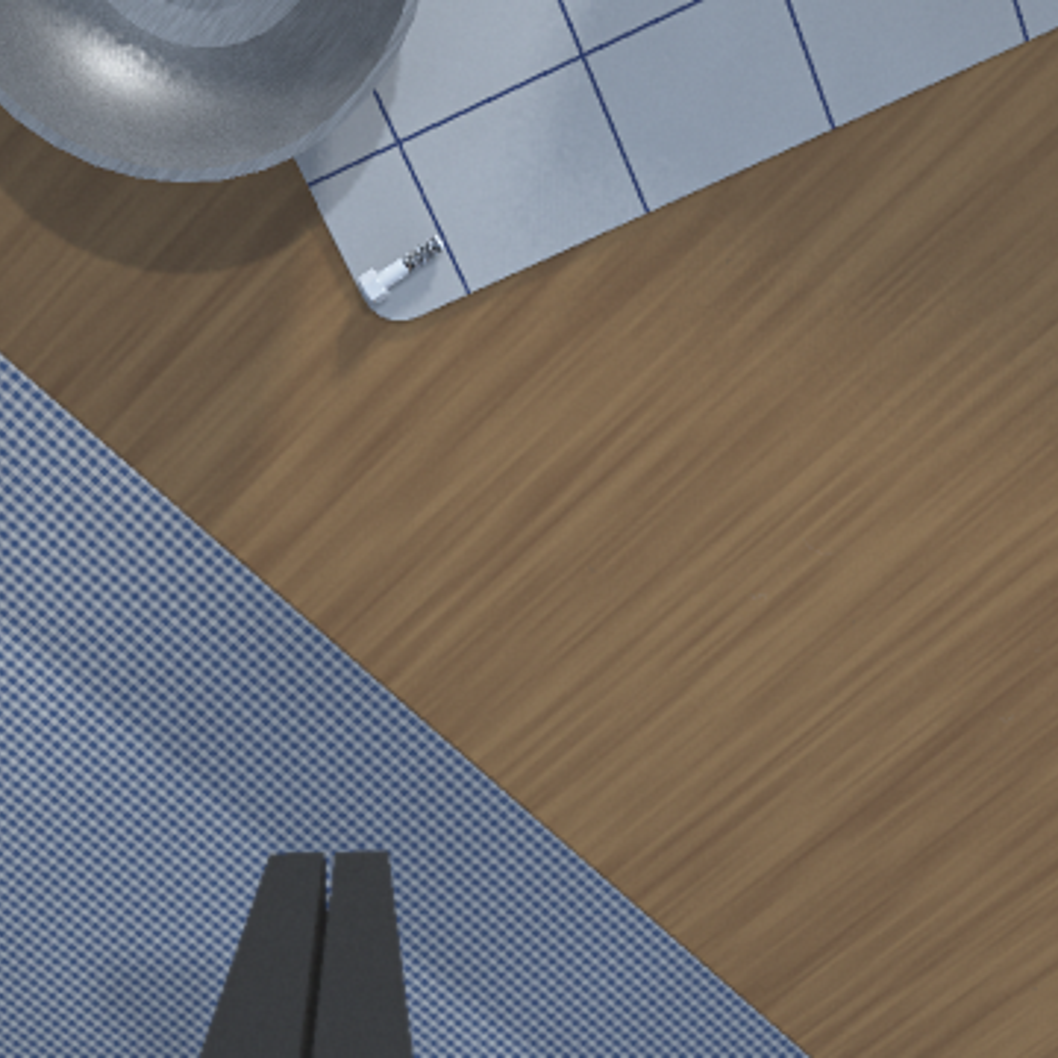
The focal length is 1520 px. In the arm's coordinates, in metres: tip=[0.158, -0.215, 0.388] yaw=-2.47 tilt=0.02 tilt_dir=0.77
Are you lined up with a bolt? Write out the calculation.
Bolt: pixel (398, 268)
Going straight down, the gripper lands at: (420, 235)
Offset right in the image ≈ -0.006 m
Offset up in the image ≈ -0.008 m
Image right, in the arm's axes = (cos(yaw), sin(yaw)) = (cos(-2.47), sin(-2.47)) = (-0.783, -0.622)
Image up, in the arm's axes = (-sin(yaw), cos(yaw)) = (0.622, -0.783)
Move = offset right · image right + offset up · image up = -0.006 · (-0.783, -0.622) + (-0.008) · (0.622, -0.783) = (0.000, 0.010) m
Goal = tip + move = (0.158, -0.215) + (0.000, 0.010) = (0.158, -0.205) m
Distance to move = √(0.000² + 0.010²) = 0.010 m
Lined up (within 0.02 m)? 0.010 < 0.02, so yes
